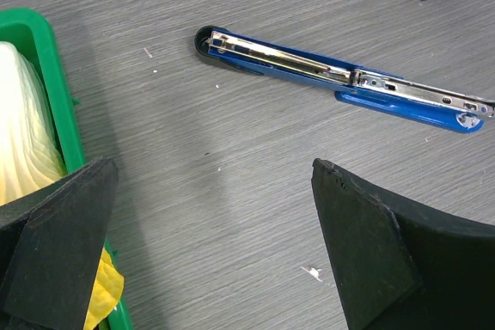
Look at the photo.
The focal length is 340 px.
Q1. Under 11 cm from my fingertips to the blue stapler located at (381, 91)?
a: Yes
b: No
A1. b

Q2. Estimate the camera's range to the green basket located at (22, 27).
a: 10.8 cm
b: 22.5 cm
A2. b

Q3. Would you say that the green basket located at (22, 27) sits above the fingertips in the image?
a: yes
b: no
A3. a

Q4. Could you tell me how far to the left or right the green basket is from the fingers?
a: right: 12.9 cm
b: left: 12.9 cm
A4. b

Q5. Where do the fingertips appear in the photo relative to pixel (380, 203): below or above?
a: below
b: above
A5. b

